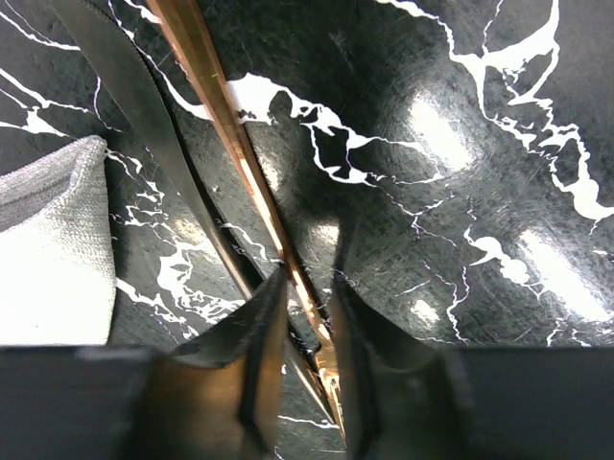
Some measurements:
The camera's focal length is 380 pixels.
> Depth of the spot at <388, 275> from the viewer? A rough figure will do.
~15cm
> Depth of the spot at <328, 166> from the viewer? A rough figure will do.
~12cm
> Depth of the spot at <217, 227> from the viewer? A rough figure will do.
~14cm
